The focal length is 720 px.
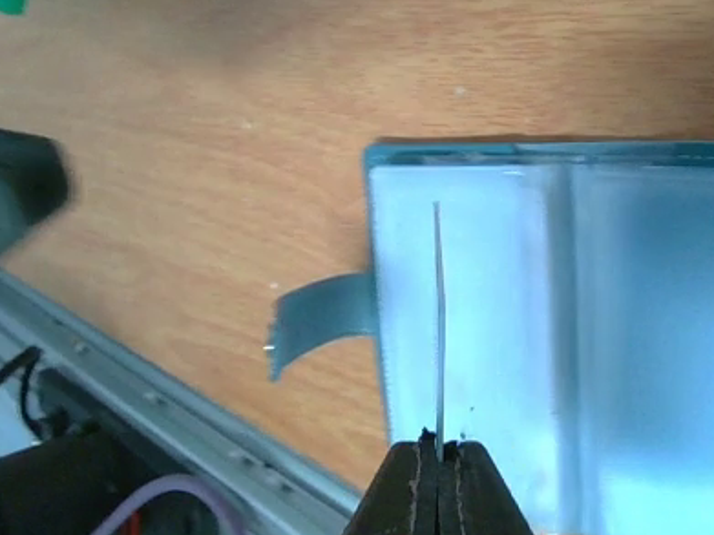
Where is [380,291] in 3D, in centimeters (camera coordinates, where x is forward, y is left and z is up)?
(21.5, -0.8, -0.7)

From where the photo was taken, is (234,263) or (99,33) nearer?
(234,263)

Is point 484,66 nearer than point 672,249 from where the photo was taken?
No

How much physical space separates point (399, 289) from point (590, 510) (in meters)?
0.078

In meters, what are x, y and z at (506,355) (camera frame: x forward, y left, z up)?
(0.185, -0.039, -0.023)

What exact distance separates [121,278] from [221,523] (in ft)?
0.443

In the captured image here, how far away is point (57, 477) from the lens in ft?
1.238

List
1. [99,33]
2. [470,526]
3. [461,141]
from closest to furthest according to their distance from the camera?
[470,526] < [461,141] < [99,33]

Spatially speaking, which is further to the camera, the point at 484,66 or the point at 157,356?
the point at 157,356

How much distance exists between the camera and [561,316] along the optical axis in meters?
0.170

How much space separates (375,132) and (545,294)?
78 millimetres

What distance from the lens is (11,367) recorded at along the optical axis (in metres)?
0.422

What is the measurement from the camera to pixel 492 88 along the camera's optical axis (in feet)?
0.598

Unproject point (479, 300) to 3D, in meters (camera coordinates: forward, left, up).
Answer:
(0.188, -0.033, -0.009)

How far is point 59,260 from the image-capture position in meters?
0.446

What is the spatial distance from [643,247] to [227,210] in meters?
0.183

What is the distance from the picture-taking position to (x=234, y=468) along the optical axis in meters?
0.338

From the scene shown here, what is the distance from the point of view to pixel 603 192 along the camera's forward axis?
0.155 m

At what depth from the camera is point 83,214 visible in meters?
0.406

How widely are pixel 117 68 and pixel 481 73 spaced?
0.216 metres

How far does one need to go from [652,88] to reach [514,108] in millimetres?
38

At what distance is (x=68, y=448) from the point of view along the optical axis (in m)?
0.393

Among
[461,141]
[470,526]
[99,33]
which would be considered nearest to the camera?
[470,526]
